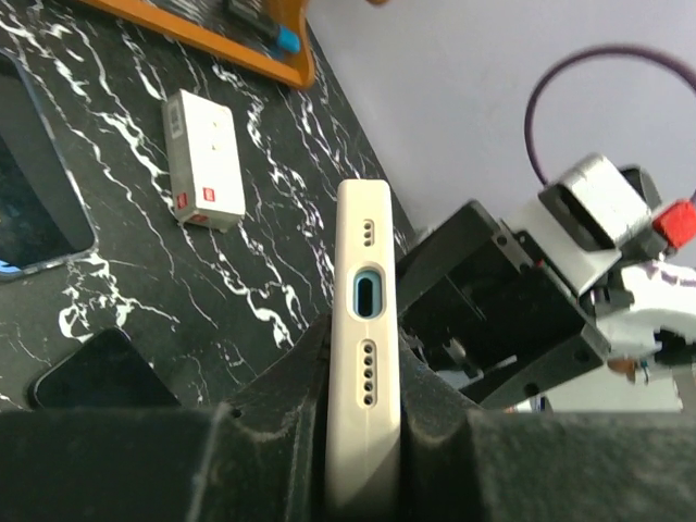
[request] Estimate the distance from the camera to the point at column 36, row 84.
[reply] ~0.35 meters
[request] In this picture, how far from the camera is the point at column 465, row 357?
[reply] ~0.30 meters
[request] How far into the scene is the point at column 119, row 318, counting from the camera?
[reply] ~0.35 meters
